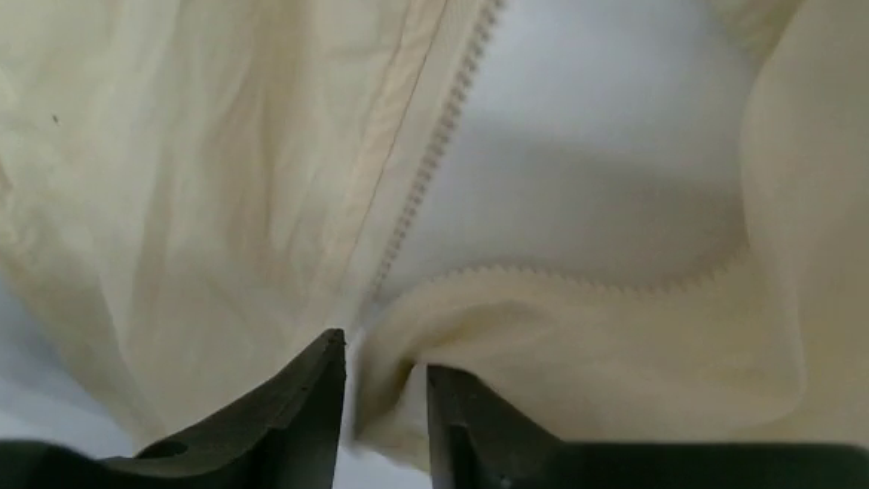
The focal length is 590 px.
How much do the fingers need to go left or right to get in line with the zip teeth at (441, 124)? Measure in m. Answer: 0.014 m right
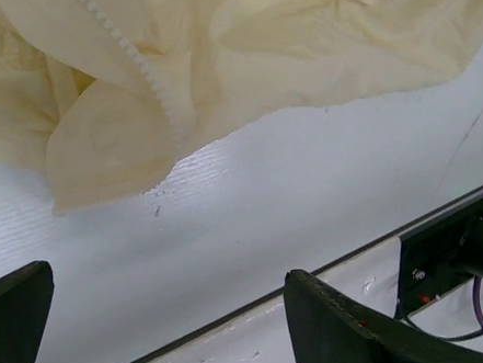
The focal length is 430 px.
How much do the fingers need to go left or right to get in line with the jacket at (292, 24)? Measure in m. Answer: 0.075 m right
